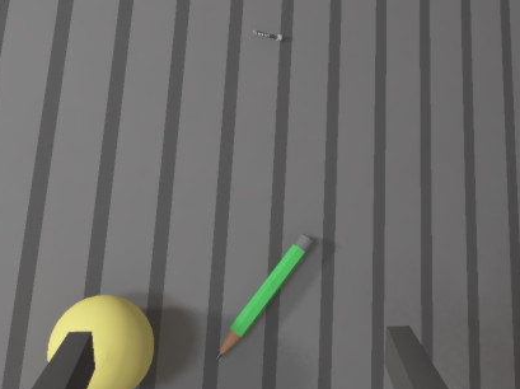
Q1. left or right of the gripper, the bolt?
A: right
B: left
A1. A

Q2. Is the pencil on the gripper's right or left side?
A: right
B: left
A2. A

Q3. Looking down from my wrist, is the ball off to my left?
A: No
B: Yes
A3. B

